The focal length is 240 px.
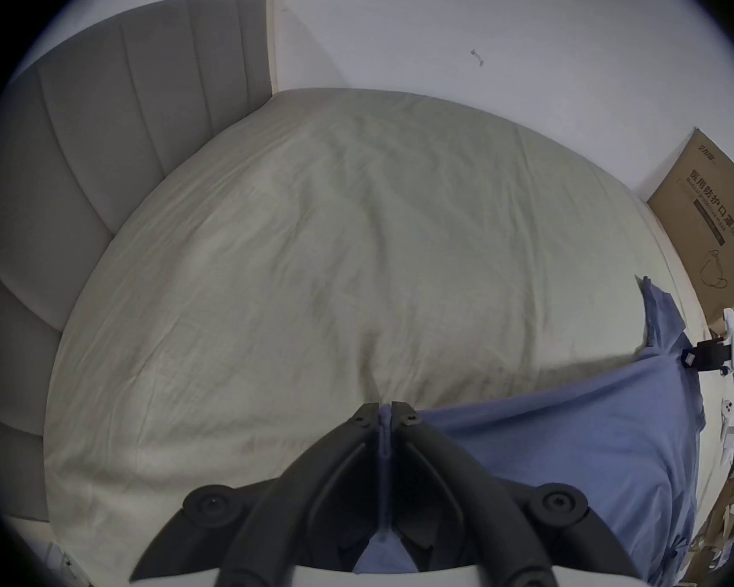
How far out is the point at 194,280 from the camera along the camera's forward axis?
0.194 meters

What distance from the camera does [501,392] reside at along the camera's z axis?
0.505 ft

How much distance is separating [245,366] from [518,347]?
0.213 metres

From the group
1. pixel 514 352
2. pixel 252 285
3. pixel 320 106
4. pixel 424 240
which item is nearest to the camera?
pixel 514 352

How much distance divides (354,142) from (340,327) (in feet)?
0.980

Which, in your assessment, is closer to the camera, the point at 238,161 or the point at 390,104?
the point at 238,161

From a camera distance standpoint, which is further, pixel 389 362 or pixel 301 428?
pixel 389 362

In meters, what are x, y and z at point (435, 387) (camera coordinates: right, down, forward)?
(0.047, 0.065, 0.156)

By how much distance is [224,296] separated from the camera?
18.7cm

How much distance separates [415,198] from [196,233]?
0.249m

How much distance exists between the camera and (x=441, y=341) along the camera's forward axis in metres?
0.174

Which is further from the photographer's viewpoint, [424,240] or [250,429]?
[424,240]

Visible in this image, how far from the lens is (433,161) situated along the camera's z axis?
310 mm

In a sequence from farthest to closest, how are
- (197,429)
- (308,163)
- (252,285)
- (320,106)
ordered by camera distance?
1. (320,106)
2. (308,163)
3. (252,285)
4. (197,429)

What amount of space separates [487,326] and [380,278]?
97 mm

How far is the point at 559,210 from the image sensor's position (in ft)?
0.939

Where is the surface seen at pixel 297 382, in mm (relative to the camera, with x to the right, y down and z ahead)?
(-48, 60, 155)

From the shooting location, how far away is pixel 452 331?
179 mm

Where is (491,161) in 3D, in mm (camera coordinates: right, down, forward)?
(203, -224, 335)

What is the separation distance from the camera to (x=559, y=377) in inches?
6.25

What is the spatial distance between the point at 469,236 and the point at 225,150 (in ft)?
1.362

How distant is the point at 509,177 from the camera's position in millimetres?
315

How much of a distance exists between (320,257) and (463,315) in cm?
12.9
